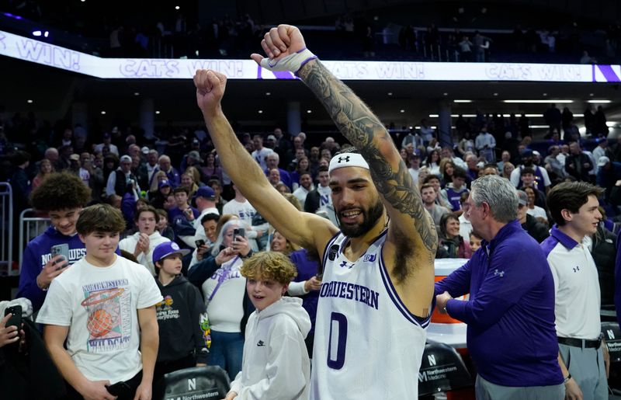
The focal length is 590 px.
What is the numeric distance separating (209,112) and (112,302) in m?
1.80

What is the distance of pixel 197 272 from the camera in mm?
5445

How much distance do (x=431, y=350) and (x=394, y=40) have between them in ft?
67.0

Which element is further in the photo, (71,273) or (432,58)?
(432,58)

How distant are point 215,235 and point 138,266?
2.48 m

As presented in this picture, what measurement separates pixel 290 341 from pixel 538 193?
8063mm

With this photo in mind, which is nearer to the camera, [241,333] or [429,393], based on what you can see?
[429,393]

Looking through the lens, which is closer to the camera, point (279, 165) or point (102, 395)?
point (102, 395)

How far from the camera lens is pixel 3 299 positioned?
767cm

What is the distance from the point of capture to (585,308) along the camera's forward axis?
3.76 m

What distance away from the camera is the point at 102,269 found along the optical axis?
12.0 feet

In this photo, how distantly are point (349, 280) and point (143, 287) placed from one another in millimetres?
2046

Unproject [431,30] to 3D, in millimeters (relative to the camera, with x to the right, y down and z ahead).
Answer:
(4788, -6669, 23172)

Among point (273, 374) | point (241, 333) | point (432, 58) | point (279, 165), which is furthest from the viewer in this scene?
point (432, 58)

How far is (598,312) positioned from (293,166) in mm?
9015

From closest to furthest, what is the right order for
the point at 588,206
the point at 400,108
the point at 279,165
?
the point at 588,206 < the point at 279,165 < the point at 400,108

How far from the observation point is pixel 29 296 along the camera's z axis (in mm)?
3867

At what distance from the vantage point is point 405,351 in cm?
205

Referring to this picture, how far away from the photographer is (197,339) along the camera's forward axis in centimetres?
495

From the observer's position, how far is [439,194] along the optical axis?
31.1ft

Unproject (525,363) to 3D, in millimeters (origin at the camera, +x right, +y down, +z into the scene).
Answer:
(1104, 843, 3025)

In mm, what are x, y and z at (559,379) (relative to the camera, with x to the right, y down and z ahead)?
(1300, 937, 3072)

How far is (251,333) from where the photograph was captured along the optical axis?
3.51 m
